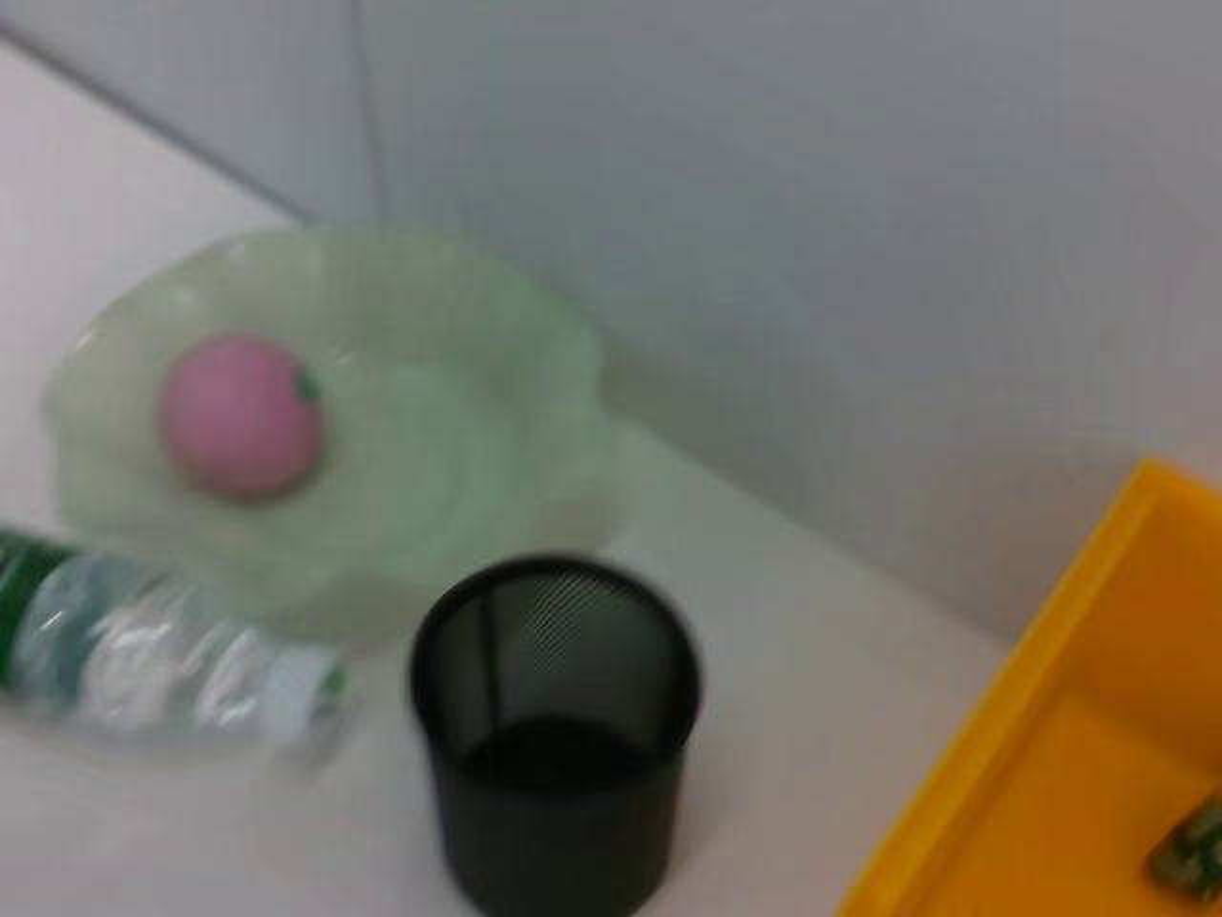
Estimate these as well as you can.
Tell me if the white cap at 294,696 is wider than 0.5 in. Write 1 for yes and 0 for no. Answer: 1
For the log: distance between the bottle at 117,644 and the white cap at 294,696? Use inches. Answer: ~2.4 in.
